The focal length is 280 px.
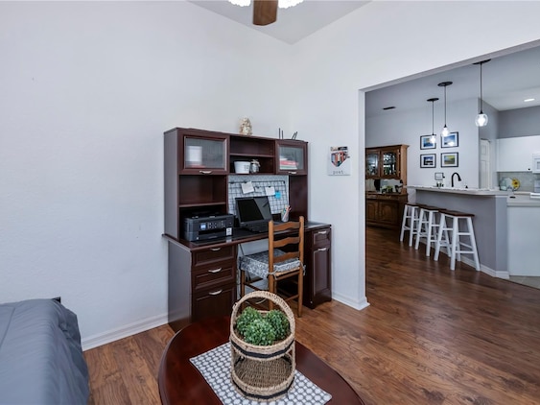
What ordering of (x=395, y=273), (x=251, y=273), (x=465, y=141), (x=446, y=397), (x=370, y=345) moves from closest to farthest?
1. (x=446, y=397)
2. (x=370, y=345)
3. (x=251, y=273)
4. (x=395, y=273)
5. (x=465, y=141)

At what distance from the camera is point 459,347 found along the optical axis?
2237 mm

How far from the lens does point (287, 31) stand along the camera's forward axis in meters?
3.25

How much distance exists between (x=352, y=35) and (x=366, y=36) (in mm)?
182

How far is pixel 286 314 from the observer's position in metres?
1.20

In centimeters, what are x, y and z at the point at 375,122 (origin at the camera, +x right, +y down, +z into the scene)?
(281, -214, 754)

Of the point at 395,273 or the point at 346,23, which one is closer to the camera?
the point at 346,23

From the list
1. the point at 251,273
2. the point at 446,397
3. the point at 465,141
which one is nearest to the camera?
the point at 446,397

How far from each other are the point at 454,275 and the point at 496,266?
1.81 ft

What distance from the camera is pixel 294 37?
3414 millimetres

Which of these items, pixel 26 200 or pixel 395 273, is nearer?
pixel 26 200

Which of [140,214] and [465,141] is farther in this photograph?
[465,141]

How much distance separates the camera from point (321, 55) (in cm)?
324

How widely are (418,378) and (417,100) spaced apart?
560cm

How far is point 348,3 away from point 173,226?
2.72m

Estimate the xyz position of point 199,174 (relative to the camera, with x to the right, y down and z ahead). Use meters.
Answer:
(-0.62, -0.25, 2.45)

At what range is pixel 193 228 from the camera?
7.69 ft

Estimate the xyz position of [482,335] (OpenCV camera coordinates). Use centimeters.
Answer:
(181, 113, 241)

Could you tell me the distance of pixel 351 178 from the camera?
2.98 m

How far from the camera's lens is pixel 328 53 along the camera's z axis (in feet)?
10.4

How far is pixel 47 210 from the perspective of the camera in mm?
2069

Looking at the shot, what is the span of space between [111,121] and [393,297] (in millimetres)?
3311

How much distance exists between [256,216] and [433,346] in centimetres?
194
